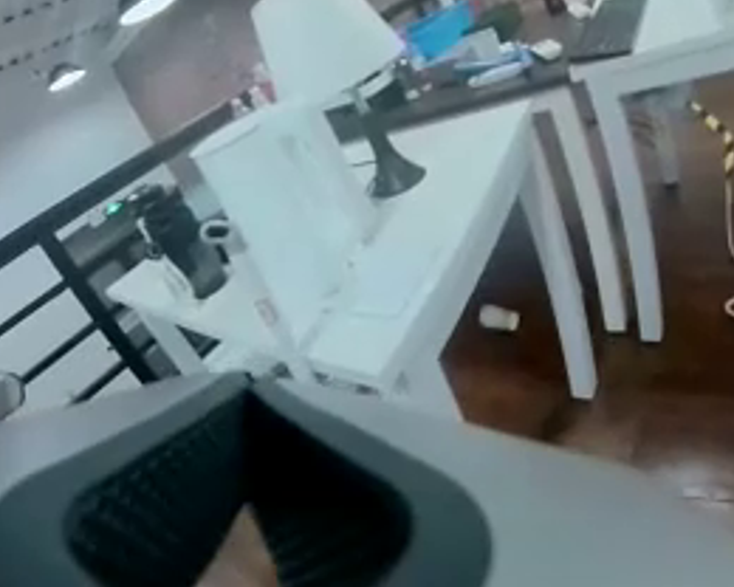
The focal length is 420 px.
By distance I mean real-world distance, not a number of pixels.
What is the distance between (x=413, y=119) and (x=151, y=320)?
81.5cm

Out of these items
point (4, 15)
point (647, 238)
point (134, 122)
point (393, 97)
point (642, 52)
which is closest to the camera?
point (642, 52)

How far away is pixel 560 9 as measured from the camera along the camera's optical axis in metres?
1.161

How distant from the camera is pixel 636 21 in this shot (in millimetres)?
736

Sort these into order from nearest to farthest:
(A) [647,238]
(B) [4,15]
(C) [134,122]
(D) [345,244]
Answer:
(D) [345,244], (A) [647,238], (B) [4,15], (C) [134,122]

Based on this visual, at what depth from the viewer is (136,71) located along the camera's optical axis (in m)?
4.858

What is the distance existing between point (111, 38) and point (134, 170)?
14.726 feet

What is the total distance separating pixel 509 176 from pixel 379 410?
1.937ft

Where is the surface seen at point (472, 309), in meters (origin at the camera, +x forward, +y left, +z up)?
(1.575, -0.370, -0.060)

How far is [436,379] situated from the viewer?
47.8 centimetres

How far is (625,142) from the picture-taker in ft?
2.635

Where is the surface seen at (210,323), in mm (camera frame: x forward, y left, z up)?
(599, 220, -50)

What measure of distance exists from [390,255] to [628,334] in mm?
970

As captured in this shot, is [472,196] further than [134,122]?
No

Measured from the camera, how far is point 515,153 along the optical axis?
64.7cm

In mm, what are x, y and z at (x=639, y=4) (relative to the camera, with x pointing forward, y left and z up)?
(809, -685, 604)

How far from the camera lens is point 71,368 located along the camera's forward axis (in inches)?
147.83

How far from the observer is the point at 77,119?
4036 millimetres

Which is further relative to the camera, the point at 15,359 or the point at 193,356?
the point at 15,359

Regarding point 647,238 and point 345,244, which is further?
point 647,238

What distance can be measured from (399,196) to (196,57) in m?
4.810

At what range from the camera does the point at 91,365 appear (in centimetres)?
388.1

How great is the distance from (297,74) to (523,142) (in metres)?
0.393
